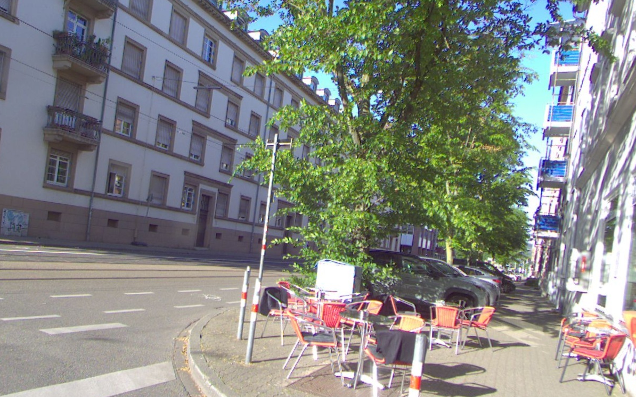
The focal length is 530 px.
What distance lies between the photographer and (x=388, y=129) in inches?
424

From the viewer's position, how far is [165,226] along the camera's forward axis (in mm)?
31399

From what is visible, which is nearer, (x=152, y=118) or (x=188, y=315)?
(x=188, y=315)

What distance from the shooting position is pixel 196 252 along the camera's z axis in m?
32.7

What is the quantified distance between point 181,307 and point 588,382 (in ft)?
23.0

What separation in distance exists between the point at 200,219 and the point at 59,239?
12711mm

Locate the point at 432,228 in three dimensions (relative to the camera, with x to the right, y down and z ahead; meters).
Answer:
(2.14, 0.56, 10.39)

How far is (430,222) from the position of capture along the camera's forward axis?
10.5m

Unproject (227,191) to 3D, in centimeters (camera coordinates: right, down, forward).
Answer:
(-666, -50, 3792)

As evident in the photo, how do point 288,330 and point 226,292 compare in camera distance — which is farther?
point 226,292

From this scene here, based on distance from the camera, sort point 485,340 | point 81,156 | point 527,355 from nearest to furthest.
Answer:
point 527,355 → point 485,340 → point 81,156

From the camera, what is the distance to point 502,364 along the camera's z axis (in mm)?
8134

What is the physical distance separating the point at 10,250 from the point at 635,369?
56.9ft

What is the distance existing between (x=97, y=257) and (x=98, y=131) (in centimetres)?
908

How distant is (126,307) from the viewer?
909cm

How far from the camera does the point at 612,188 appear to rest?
11.6 meters

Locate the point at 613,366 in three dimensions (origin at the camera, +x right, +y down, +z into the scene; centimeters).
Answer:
(445, 249, 854)

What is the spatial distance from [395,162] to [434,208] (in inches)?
71.3

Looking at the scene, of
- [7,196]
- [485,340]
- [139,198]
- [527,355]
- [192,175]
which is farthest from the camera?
[192,175]

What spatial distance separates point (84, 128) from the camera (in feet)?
80.6

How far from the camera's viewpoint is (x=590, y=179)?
17.3 metres

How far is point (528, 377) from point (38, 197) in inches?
852
